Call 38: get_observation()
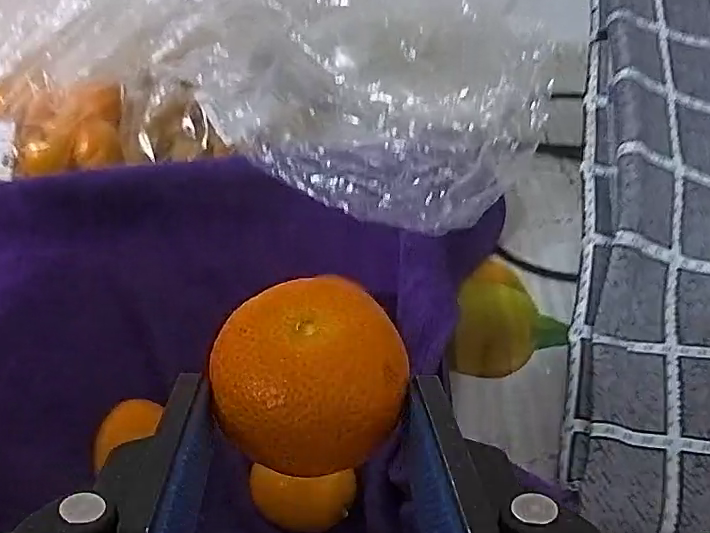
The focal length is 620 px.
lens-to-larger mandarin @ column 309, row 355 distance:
0.108 m.
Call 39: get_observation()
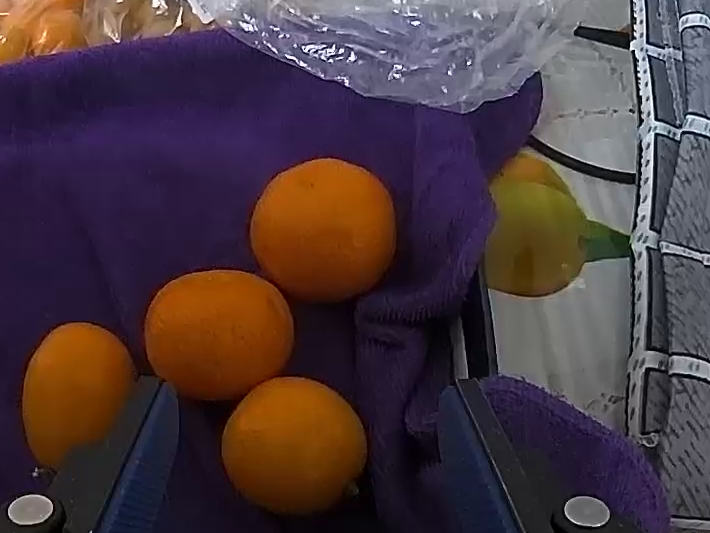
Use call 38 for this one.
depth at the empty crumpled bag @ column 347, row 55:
0.299 m.
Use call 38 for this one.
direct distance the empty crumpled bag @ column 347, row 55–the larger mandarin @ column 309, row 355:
0.222 m.
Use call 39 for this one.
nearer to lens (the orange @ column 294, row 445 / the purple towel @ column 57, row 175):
The orange.
